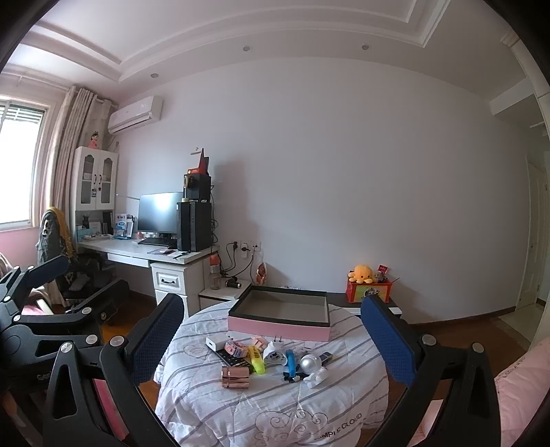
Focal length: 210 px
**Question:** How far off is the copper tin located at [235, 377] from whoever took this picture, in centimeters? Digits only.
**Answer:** 32.2

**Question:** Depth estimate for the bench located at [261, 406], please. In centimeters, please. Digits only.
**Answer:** 28.2

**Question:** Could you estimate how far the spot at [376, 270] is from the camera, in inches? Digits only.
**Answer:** 61.5

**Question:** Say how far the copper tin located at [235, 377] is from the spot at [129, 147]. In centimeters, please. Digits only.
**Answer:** 262.0

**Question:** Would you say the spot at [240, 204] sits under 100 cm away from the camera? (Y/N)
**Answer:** N.

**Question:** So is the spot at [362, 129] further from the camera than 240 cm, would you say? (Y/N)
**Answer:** N.

